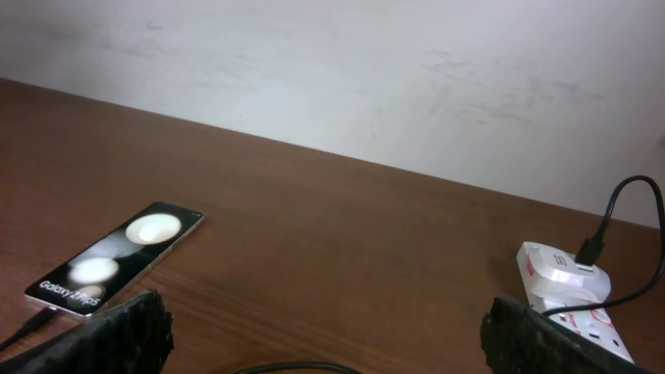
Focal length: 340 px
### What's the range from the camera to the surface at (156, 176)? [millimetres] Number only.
494

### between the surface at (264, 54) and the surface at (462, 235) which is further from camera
surface at (264, 54)

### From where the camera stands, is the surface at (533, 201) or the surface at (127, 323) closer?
surface at (127, 323)

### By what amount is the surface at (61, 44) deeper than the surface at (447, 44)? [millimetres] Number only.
195

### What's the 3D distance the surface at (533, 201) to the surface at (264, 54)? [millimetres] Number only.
539

